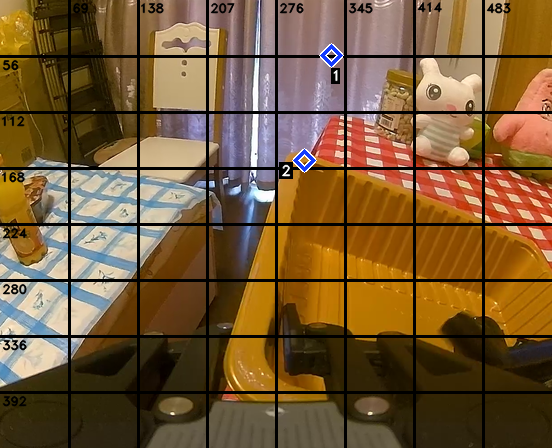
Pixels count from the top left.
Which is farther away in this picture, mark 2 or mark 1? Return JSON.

{"answer": "mark 1"}

